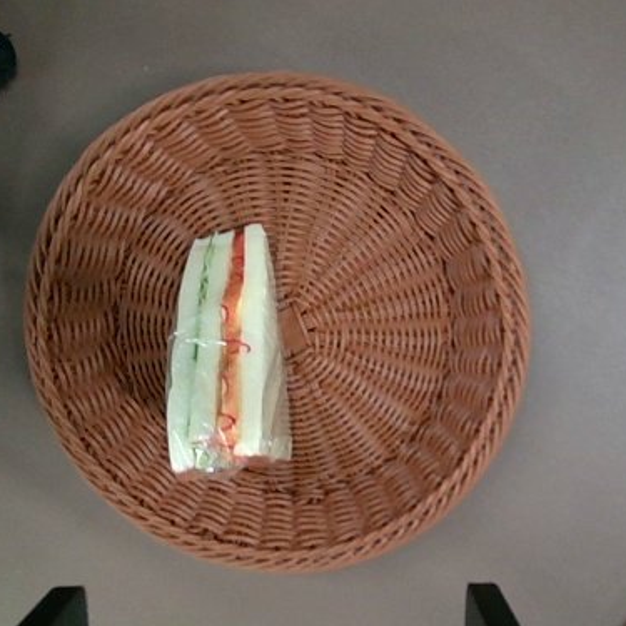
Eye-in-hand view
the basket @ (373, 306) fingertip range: 0.260 metres
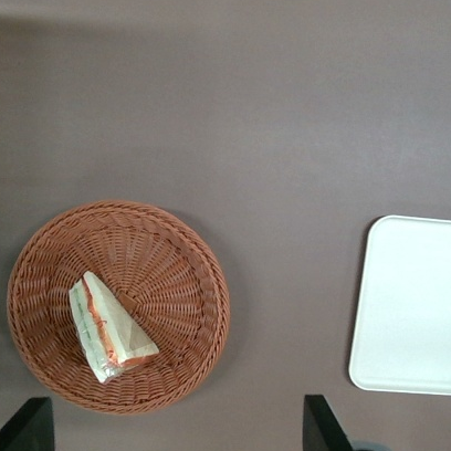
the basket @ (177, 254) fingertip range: 0.439 metres
